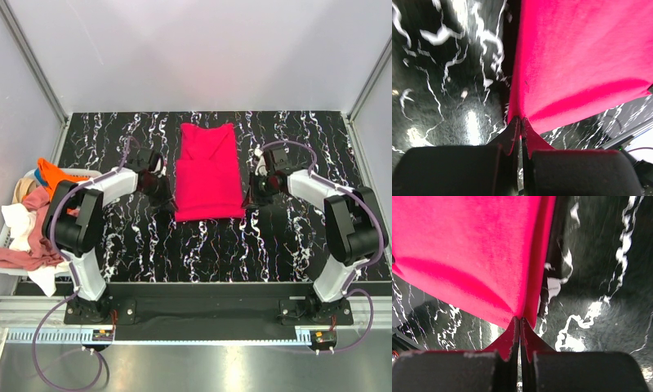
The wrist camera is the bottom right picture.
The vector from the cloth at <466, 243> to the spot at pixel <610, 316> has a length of 144 millimeters.
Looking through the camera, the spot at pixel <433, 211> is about 171 millimeters away.
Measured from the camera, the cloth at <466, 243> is 162 millimeters away.
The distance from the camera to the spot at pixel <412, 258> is 213 millimeters.
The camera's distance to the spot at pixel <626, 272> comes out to 126 millimeters.
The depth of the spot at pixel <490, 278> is 159 millimeters.
